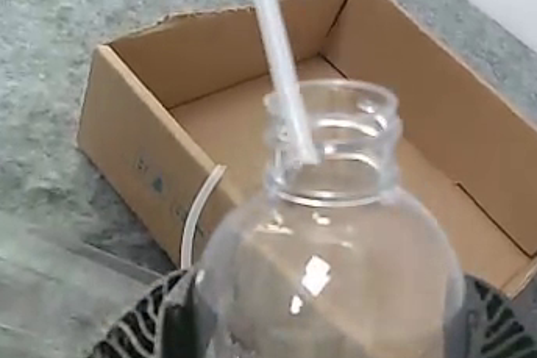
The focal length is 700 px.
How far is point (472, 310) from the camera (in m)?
0.113
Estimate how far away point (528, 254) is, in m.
0.326
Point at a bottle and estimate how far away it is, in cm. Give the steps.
Pixel: (328, 293)
Endpoints: (195, 299), (462, 299)
Size in the image = 462 - 195 = 267 px
Real size ≈ 4.4 cm
Distance = focal length × real size / size in the image = 700 × 4.4 / 267 = 11.5 cm
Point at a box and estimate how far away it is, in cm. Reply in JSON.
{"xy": [177, 88], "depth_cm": 29.8}
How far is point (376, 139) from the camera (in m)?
0.114
